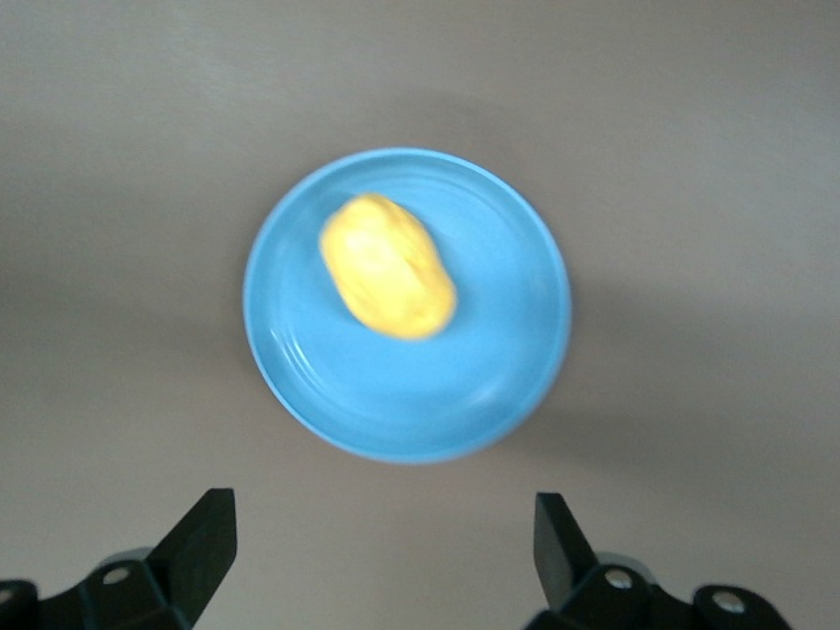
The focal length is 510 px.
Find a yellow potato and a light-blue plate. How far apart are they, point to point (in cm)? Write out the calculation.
Yellow potato: pixel (391, 281), depth ≈ 28.1 cm
Light-blue plate: pixel (436, 399), depth ≈ 34.2 cm
Difference in the image plane ≈ 8.0 cm
Depth difference = 34.2 - 28.1 = 6.1 cm
Straight-line distance = sqrt(difference in the image plane^2 + depth difference^2) = sqrt(8.0^2 + 6.1^2) = 10.1 cm
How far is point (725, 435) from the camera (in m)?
0.354
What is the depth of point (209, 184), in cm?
32.0
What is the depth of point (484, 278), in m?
0.322
